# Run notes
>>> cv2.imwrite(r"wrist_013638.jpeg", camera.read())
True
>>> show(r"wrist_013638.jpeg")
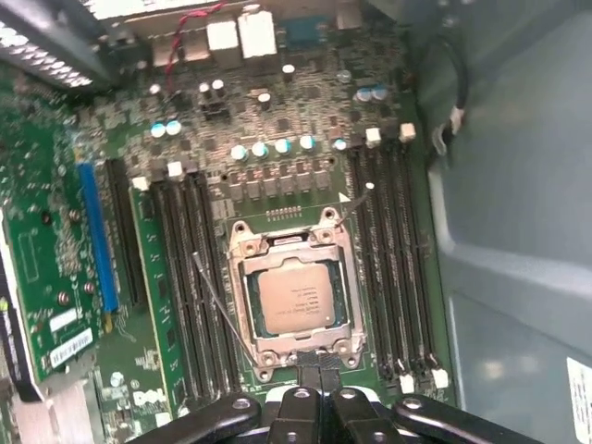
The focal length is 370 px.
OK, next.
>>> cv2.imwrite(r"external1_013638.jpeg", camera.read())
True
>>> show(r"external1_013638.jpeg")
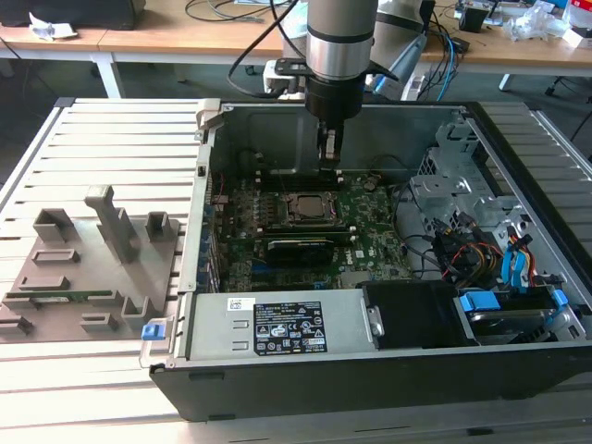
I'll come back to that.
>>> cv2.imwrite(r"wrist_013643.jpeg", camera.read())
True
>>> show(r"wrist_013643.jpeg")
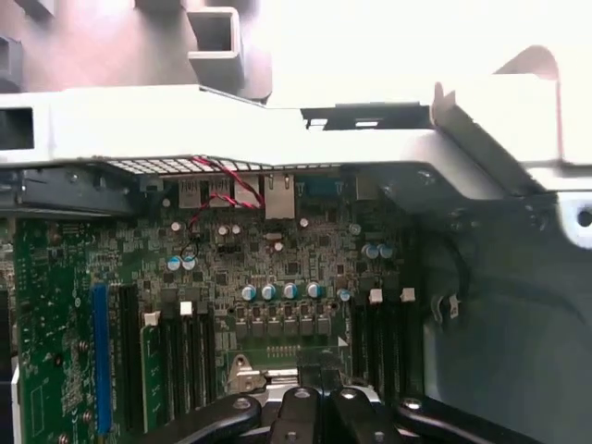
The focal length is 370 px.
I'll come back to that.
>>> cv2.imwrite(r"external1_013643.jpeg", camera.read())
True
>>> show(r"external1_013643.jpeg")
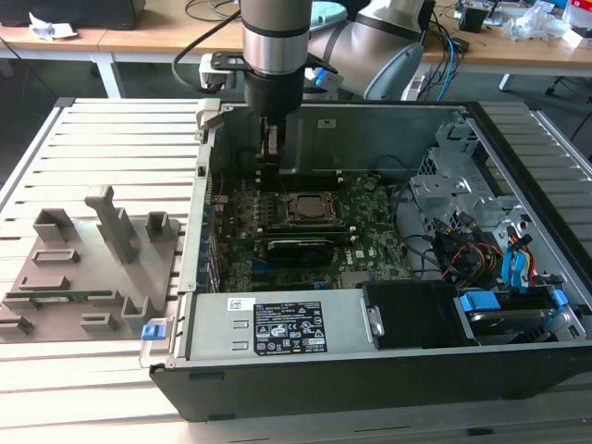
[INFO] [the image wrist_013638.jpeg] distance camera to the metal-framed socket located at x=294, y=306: 22.3 cm.
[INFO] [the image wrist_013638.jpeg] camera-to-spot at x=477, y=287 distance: 18.9 cm.
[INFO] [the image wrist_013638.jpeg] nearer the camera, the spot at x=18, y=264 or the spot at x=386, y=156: The spot at x=18, y=264.
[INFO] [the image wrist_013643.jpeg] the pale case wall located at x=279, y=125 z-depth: 10.1 cm.
